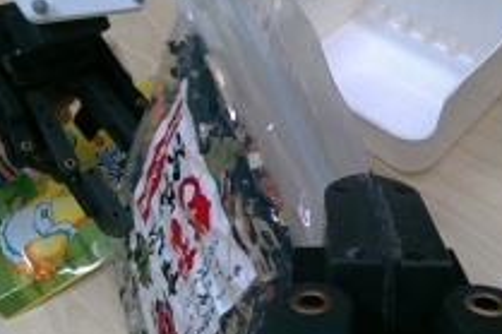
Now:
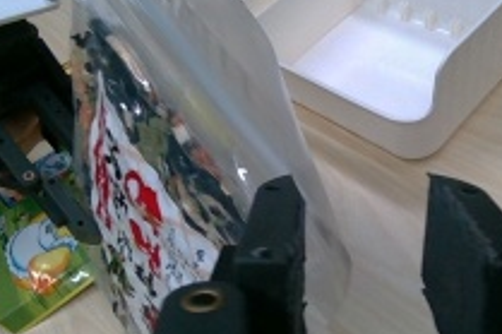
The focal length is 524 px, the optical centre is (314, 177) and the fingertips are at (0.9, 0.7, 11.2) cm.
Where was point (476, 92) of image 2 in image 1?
[473, 113]
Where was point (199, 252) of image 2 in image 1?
[237, 267]
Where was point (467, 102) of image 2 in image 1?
[464, 122]
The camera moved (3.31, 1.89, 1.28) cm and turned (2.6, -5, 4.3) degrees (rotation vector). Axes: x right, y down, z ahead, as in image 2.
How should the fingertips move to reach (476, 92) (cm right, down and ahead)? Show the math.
Same point in image 1: (473, 113)
Lens distortion: small
Without the rotation = (473, 113) rotated by (-2.6, 5, -4.3) degrees = (519, 122)
Shift in x = 519 - 476 = 43 px
Pixels from centre = 519 - 314 = 205 px
Depth = (focal length * move right - pixels from centre * move ahead) / shift = (524 * 3.31 - 205 * 1.28) / 43 = (1734.44 - 262.4) / 43 = 1472.04 / 43 = 34.2 cm
Right of the camera = (x - centre x) * depth / focal length = (476 - 314) * 34.2 / 524 = 10.6 cm
Down from the camera = (y - centre y) * depth / focal length = (92 - 177) * 34.2 / 524 = -5.5 cm
From the fingertips = (right, down, depth) - fingertips = (10.6, -5.5, 34.2) - (0.9, 0.7, 11.2) = (9.7, -6.2, 23.0) cm
Is that point where the fingertips would close? no
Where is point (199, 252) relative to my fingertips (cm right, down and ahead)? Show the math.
Same point in image 1: (237, 267)
Lens distortion: small
Without the rotation = (237, 267) rotated by (-2.6, 5, -4.3) degrees = (291, 295)
Shift in x = 291 - 199 = 92 px
Pixels from centre = 291 - 314 = -23 px
Depth = (focal length * move right - pixels from centre * move ahead) / shift = (524 * 3.31 - (-23) * 1.28) / 92 = (1734.44 - (-29.44)) / 92 = 1763.88 / 92 = 19.2 cm
Right of the camera = (x - centre x) * depth / focal length = (199 - 314) * 19.2 / 524 = -4.2 cm
Down from the camera = (y - centre y) * depth / focal length = (252 - 177) * 19.2 / 524 = 2.7 cm
From the fingertips = (right, down, depth) - fingertips = (-4.2, 2.7, 19.2) - (0.9, 0.7, 11.2) = (-5.1, 2.0, 8.0) cm
Is that point where the fingertips would close? no
